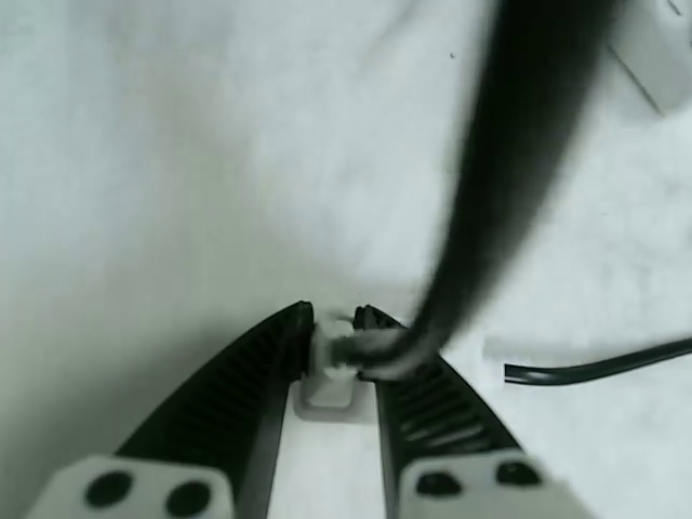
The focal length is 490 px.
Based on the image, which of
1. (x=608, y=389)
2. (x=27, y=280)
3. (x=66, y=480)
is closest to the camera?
(x=66, y=480)

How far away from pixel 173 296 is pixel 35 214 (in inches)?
1.78

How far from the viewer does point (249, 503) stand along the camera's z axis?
0.08m

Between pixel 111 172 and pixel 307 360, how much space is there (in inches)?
3.17

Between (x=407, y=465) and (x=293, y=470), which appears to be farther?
(x=293, y=470)

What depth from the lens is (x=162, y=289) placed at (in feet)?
0.46

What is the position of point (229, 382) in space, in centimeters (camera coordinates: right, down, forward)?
(-2.7, 2.5, 10.1)

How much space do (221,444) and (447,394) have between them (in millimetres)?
45

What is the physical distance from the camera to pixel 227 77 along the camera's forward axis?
15.4cm

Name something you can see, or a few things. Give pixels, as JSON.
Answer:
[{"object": "small white plug", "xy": [328, 366]}]

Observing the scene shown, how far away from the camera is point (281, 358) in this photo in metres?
0.11

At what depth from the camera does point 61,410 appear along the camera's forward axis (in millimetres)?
131

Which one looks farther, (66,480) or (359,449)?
(359,449)

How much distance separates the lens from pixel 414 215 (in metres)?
0.15

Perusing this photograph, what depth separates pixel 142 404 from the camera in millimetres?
135

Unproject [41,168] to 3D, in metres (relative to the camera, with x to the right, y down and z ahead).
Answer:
(-0.091, -0.027, 0.141)

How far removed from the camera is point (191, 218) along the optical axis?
14.5cm

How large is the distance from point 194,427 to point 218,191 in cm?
7.8
